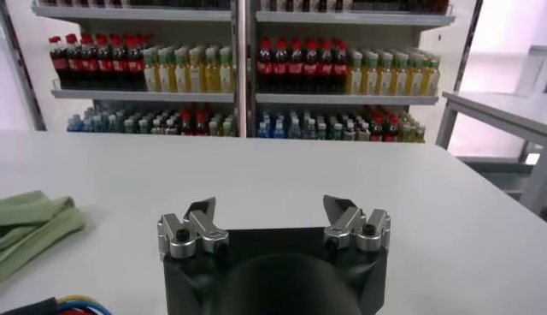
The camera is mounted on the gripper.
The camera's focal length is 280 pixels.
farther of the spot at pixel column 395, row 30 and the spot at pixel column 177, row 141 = the spot at pixel column 395, row 30
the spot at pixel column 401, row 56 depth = 130 cm
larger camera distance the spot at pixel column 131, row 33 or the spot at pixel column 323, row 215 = the spot at pixel column 131, row 33
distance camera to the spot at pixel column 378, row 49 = 156 cm
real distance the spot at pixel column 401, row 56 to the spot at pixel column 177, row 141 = 115 cm
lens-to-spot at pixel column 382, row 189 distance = 44 cm
